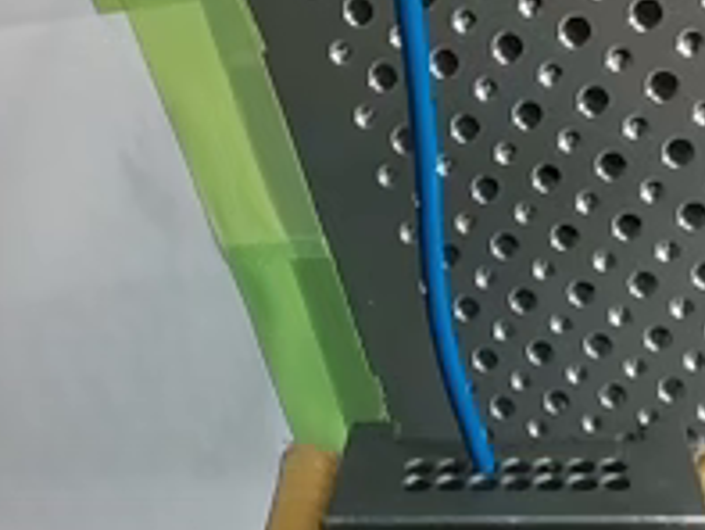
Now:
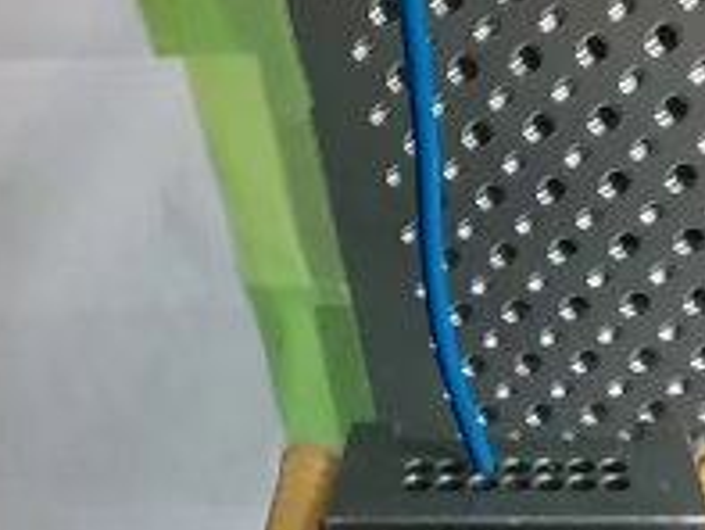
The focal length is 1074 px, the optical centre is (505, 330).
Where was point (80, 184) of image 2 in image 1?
[37, 160]
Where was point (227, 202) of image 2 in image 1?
[191, 163]
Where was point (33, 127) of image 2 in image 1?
out of view
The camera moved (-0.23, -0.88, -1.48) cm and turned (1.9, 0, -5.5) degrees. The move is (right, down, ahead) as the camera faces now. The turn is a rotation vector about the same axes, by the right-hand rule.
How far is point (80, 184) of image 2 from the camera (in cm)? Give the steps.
Match in image 1: (37, 160)
Lens distortion: small
Corrected for the turn = (37, 160) rotated by (-1.9, 0, 5.5) degrees = (56, 153)
Parallax in y = 153 - 184 = -31 px
Pixels from centre = 153 - 330 = -177 px
Depth = (focal length * move down - pixels from centre * move ahead) / parallax = (1074 * (-0.88) - (-177) * (-1.48)) / (-31) = (-945.12 - 261.96) / (-31) = -1207.08 / (-31) = 38.9 cm
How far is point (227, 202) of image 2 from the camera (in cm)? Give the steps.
Match in image 1: (191, 163)
Lens distortion: small
Corrected for the turn = (191, 163) rotated by (-1.9, 0, 5.5) degrees = (208, 170)
Parallax in y = 170 - 202 = -32 px
Pixels from centre = 170 - 330 = -160 px
Depth = (focal length * move down - pixels from centre * move ahead) / parallax = (1074 * (-0.88) - (-160) * (-1.48)) / (-32) = (-945.12 - 236.8) / (-32) = -1181.92 / (-32) = 36.9 cm
